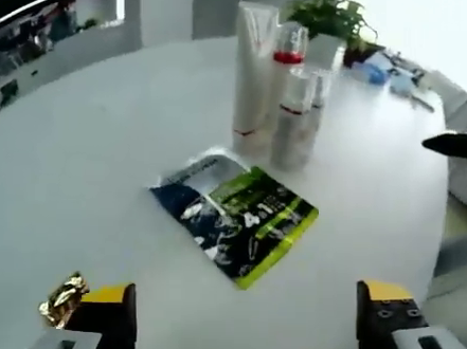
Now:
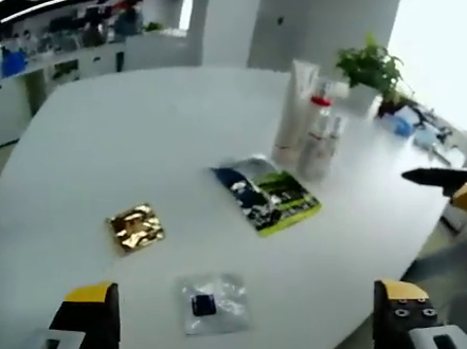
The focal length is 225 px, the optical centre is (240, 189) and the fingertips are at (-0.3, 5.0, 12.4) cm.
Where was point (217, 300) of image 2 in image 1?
out of view
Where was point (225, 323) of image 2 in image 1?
out of view
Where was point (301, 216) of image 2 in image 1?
[292, 237]
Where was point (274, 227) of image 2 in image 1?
[258, 269]
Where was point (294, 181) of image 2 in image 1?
[271, 179]
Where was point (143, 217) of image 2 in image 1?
[77, 295]
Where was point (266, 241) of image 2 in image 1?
[248, 294]
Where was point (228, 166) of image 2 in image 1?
[174, 179]
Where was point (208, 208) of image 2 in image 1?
[159, 253]
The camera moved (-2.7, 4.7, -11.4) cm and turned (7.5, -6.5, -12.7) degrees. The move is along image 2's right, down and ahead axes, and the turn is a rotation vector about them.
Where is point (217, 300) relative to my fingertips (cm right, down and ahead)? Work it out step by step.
Same point in image 1: out of view, so can't triangulate
Depth by eye ~ 20.2 cm
Right of the camera ~ -2.3 cm
Down from the camera ~ 10.9 cm
From the fingertips = (right, down, depth) - fingertips = (-2.3, 10.9, 20.2) - (-0.3, 5.0, 12.4) = (-2.0, 5.9, 7.8) cm
Between the fingers? no
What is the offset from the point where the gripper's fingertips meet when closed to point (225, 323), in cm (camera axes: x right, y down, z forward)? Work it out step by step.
Same point in image 1: out of view, so can't triangulate
Depth by eye ~ 18.5 cm
Right of the camera ~ -1.4 cm
Down from the camera ~ 12.6 cm
From the fingertips = (right, down, depth) - fingertips = (-1.4, 12.6, 18.5) - (-0.3, 5.0, 12.4) = (-1.1, 7.6, 6.1) cm
Between the fingers? no
